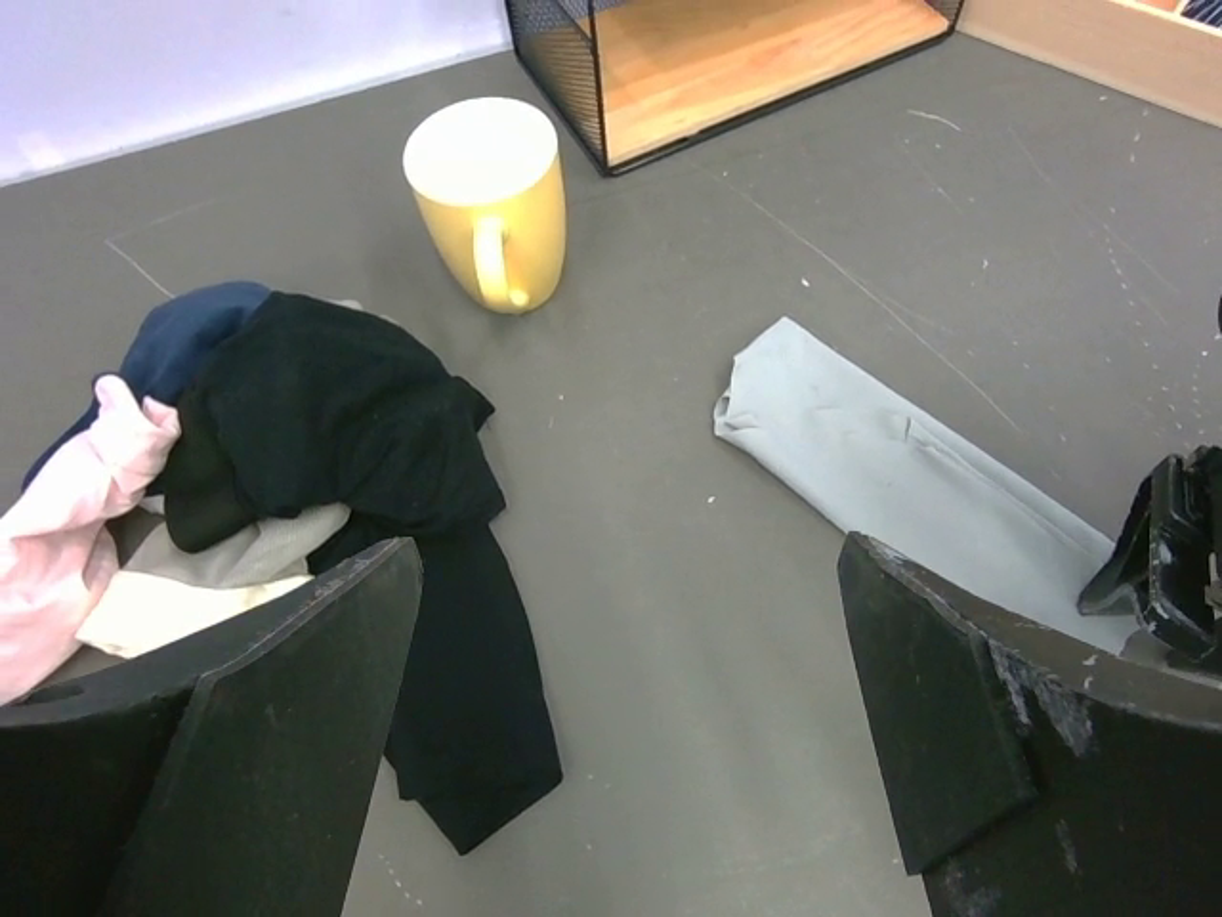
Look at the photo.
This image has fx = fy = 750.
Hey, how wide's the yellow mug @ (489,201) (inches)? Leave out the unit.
3

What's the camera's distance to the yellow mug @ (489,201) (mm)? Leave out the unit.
369

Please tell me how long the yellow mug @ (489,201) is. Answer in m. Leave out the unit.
0.12

